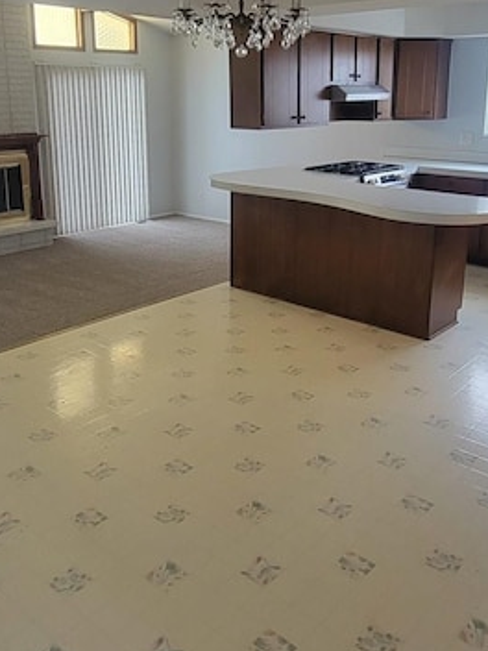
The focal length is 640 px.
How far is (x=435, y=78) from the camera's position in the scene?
589 cm

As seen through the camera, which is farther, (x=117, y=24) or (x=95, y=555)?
(x=117, y=24)

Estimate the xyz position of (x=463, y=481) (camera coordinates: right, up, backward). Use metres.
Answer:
(0.92, -0.62, -2.75)

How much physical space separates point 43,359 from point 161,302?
4.07ft

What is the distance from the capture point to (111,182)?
7480mm

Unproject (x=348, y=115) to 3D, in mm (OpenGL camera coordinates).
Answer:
(953, 1945, -5599)

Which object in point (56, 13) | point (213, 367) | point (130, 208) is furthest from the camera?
point (130, 208)

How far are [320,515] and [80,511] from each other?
0.93 m

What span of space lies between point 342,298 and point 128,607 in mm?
2928

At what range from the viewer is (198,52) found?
737 centimetres

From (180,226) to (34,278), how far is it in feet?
7.84

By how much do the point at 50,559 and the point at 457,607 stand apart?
1.36 metres

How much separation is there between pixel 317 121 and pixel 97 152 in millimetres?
3019

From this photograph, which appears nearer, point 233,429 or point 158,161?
point 233,429

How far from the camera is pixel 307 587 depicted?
2200mm

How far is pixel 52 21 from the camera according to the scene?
21.5ft

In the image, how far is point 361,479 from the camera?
9.05 feet

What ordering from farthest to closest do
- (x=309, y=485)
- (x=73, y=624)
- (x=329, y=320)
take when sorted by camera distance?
(x=329, y=320)
(x=309, y=485)
(x=73, y=624)

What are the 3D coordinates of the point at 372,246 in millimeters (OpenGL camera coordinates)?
(884, 571, -4328)

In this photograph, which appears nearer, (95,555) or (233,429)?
(95,555)

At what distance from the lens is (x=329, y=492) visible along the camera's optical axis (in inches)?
105

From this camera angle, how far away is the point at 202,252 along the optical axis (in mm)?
6462

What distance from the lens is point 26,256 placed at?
250 inches
